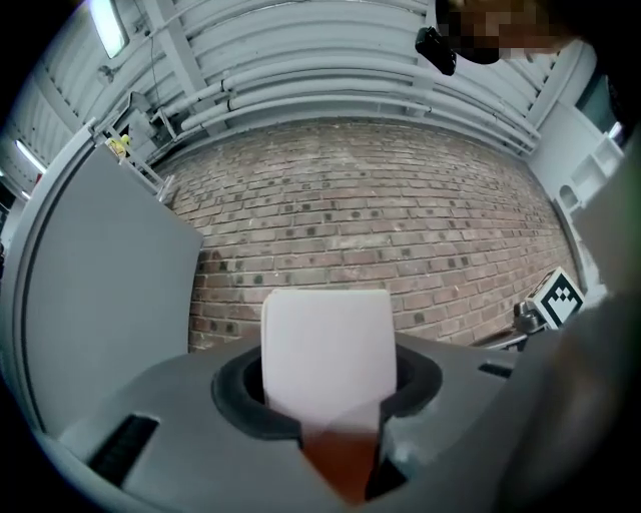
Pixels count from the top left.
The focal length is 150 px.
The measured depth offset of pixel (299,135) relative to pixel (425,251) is 12.5 inches.
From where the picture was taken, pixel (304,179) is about 26.5 inches away.
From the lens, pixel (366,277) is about 19.6 inches away.
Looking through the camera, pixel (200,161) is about 33.3 inches away.
